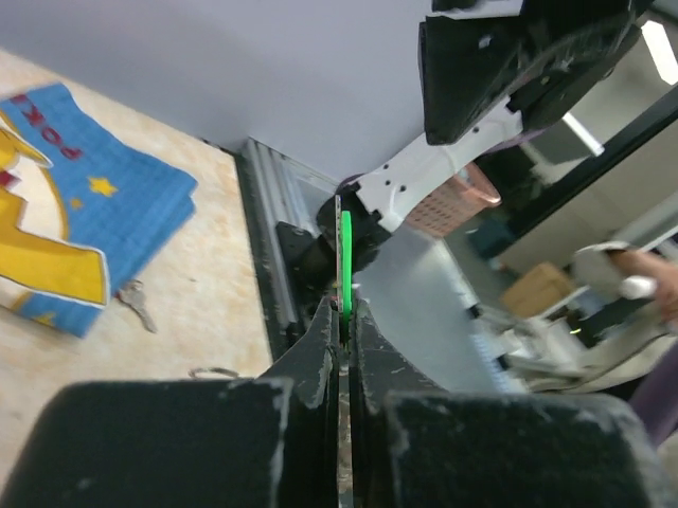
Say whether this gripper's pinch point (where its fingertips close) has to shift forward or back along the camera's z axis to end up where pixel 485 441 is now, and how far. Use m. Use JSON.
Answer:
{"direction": "back", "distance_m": 0.118}

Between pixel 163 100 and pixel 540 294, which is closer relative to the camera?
pixel 163 100

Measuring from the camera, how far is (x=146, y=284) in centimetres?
40.5

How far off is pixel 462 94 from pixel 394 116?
65.3cm

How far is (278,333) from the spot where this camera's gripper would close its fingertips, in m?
0.370

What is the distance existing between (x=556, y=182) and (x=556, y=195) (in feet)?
0.338

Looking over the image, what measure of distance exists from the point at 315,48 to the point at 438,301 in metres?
0.514

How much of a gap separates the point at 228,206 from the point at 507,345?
2.085 feet

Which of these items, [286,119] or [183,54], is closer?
[183,54]

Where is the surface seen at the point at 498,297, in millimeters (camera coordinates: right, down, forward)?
(1171, 330, 3138)

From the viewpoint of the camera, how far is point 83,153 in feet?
1.387

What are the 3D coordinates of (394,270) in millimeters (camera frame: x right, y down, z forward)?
(96, 30, 793)

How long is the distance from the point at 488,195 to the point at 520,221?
9.110 feet

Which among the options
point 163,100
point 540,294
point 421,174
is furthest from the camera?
point 540,294

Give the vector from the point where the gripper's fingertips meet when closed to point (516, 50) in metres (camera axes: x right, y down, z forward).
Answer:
(0.078, -0.113, 0.039)

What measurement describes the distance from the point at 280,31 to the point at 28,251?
0.475 m

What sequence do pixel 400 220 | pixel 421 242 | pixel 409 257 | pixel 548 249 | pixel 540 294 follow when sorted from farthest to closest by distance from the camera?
1. pixel 548 249
2. pixel 540 294
3. pixel 421 242
4. pixel 409 257
5. pixel 400 220

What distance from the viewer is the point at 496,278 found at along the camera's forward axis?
3416 mm

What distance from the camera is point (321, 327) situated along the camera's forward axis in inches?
4.49

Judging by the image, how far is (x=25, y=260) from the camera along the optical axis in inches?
12.36

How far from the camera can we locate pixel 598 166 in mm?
3162

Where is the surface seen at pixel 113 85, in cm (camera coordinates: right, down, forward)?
(-34.3, -25.2, 60.9)

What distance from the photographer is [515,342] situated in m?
0.886

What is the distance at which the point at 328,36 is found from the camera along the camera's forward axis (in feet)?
2.128

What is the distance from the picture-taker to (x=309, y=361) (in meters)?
0.090

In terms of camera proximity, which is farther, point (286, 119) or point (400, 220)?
point (286, 119)

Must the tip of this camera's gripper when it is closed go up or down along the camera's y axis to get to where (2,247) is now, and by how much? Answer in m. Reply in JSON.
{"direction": "up", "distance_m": 0.025}
